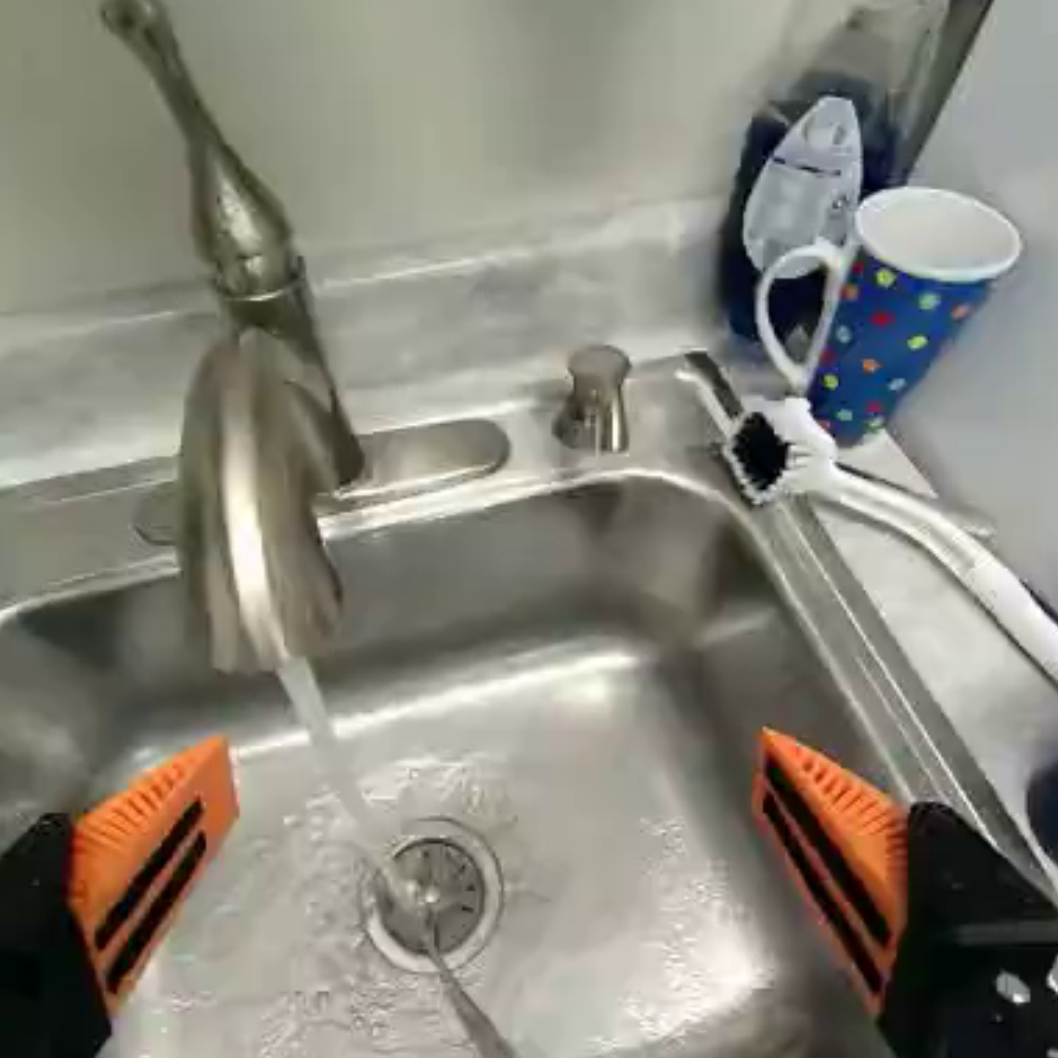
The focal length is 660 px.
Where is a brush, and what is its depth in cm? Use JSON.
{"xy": [780, 455], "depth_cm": 41.3}
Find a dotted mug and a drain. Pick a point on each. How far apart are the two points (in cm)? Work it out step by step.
Dotted mug: pixel (928, 254), depth ≈ 37.1 cm
Drain: pixel (446, 861), depth ≈ 53.9 cm
Offset across the image ≈ 49.7 cm
Depth offset = 53.9 − 37.1 = 16.8 cm
Straight-line distance = √(offset across the image² + depth offset²) = √(49.7² + 16.8²) = 52.5 cm
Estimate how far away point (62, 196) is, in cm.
36.8
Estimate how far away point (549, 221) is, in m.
0.46
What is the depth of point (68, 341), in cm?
41.6
